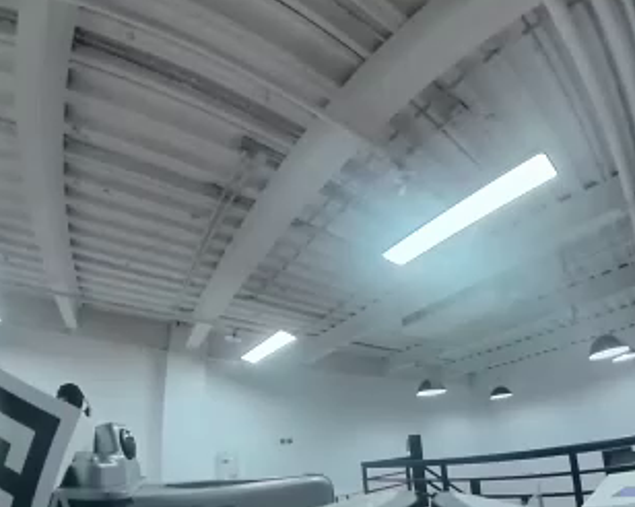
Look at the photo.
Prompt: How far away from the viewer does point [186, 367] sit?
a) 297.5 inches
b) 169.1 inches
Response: b)

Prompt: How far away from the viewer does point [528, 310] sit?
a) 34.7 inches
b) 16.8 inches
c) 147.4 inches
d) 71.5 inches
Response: c)

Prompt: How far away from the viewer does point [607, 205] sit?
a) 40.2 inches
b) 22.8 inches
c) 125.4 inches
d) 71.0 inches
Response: d)

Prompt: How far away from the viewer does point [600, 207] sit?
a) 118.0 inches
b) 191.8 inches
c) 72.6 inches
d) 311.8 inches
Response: c)

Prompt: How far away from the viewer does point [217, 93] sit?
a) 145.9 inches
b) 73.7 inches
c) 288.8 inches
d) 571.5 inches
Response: b)

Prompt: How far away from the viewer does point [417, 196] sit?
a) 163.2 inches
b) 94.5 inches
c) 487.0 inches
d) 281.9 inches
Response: b)

